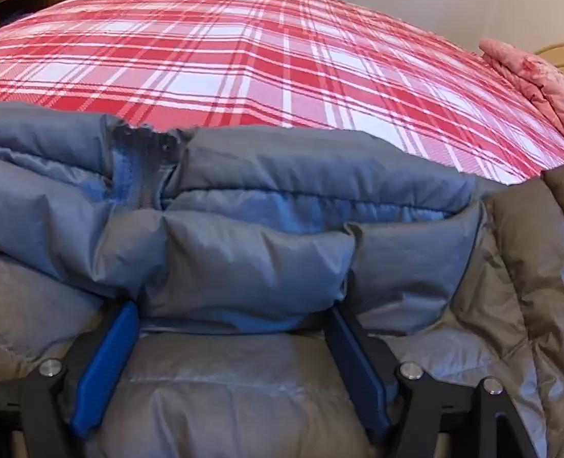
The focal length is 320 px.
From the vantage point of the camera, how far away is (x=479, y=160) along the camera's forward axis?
0.883ft

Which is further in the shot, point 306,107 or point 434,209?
point 306,107

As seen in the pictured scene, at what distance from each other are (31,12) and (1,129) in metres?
2.21

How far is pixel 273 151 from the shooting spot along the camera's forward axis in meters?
0.11

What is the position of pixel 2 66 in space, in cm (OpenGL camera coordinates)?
(-33.0, 20.5, -22.7)

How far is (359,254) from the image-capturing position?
0.11 metres

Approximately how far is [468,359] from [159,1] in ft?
2.28

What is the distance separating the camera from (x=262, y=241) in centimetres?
9.9

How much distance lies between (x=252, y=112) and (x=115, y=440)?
222 millimetres

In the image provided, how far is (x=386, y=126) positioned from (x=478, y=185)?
5.98 inches

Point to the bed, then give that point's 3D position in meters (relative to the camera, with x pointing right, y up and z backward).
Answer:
(213, 57), at (-0.065, 0.179, -0.287)

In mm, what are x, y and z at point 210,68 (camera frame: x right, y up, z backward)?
(-63, 154, -268)

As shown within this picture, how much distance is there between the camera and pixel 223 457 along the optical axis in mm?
62

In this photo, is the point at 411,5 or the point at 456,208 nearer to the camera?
the point at 456,208

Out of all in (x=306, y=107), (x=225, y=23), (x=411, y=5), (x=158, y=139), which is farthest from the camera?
(x=411, y=5)

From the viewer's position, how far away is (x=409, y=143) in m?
0.26

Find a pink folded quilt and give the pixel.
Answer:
(545, 93)

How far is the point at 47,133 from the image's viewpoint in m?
0.09

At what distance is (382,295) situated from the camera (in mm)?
111

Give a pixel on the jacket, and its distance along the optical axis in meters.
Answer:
(239, 246), 0.095 meters
